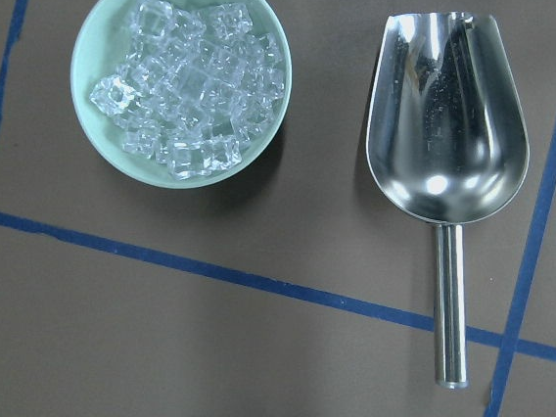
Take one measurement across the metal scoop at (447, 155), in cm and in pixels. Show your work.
Actual size ≈ 23.5 cm
Endpoints: (447, 13), (447, 387)
Apparent size = 387 − 13 = 374 px
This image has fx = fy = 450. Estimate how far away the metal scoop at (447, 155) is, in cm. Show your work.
Distance from the camera = focal length × actual size / apparent size = 450 × 23.5 / 374 = 28.3 cm
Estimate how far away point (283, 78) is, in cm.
27.6
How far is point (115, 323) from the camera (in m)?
0.334
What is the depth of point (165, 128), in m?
0.295
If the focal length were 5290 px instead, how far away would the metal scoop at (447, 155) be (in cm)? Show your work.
Distance from the camera = focal length × actual size / apparent size = 5290 × 23.5 / 374 = 332.4 cm
